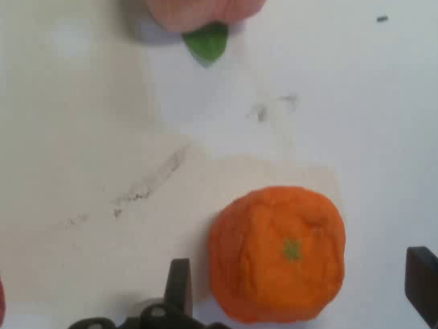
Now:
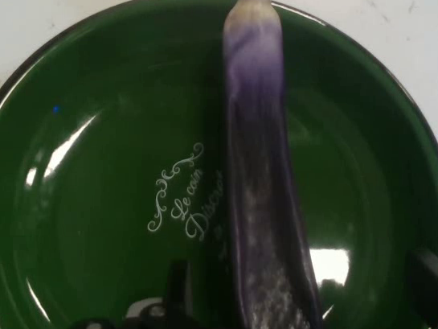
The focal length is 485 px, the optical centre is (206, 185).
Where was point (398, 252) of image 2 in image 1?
out of view
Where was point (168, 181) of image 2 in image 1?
out of view
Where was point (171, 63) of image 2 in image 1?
out of view
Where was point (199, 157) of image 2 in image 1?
out of view
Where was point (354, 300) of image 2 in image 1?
out of view
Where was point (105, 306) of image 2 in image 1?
out of view
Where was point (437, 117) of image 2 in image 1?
out of view
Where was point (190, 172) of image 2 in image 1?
out of view
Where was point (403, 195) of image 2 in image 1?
out of view
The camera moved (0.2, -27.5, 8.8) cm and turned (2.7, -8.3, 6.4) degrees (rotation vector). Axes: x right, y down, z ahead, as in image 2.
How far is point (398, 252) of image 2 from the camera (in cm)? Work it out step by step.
In image 1: out of view, so can't triangulate
Depth by eye ≈ 23.9 cm
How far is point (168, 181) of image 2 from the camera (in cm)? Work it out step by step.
In image 1: out of view, so can't triangulate
Depth by eye ≈ 25.2 cm
